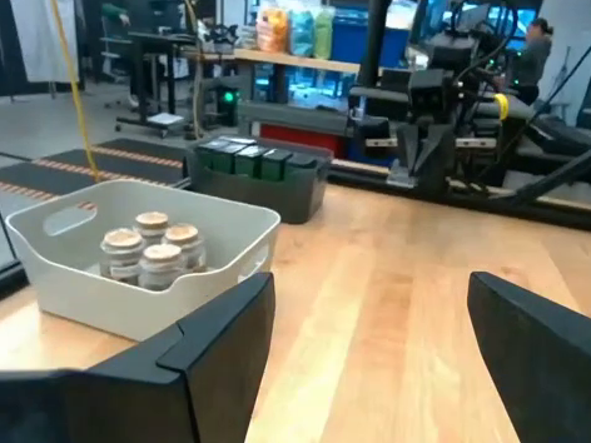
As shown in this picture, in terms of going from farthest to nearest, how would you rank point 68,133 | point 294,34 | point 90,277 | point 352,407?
point 68,133 → point 294,34 → point 90,277 → point 352,407

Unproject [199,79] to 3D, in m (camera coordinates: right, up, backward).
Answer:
(-1.079, 1.619, -4.739)

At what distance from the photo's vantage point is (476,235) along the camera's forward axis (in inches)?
23.02

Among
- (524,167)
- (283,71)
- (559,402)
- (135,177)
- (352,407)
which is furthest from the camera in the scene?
(135,177)

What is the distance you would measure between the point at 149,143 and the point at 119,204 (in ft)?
13.56

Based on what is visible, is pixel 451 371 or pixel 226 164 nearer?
pixel 451 371

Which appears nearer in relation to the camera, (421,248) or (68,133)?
(421,248)

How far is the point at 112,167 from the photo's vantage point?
351.5 cm

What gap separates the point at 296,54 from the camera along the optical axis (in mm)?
2333

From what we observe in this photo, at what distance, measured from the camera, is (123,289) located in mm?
310

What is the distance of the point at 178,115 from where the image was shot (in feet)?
16.34

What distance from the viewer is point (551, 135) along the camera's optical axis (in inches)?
37.40

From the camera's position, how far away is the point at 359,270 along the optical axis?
465 mm

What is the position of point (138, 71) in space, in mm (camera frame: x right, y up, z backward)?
(-1649, 1582, -4444)

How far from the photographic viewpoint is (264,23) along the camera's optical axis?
2.30 metres

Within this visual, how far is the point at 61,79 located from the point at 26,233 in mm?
6322

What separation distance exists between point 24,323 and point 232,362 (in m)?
0.35

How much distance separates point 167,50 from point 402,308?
4619 mm

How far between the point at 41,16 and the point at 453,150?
636.4 centimetres

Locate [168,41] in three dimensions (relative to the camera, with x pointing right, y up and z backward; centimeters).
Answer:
(-129.7, 184.9, -430.1)

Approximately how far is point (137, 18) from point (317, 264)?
4547 mm

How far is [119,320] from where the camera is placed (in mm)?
329

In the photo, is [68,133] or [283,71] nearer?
[283,71]
